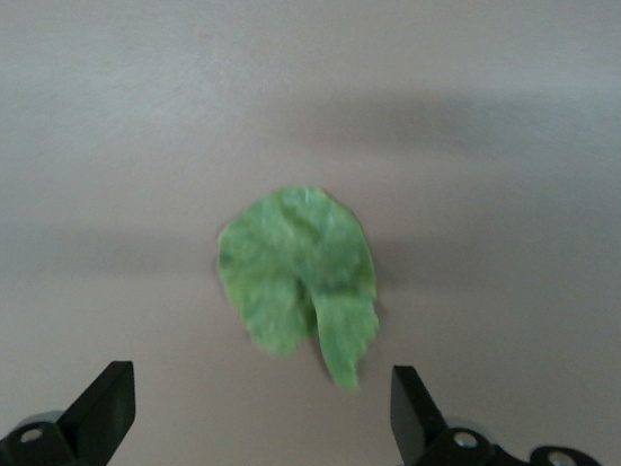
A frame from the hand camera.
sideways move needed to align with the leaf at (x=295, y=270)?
right: 13 millimeters
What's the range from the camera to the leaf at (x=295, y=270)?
roughly 295 millimeters
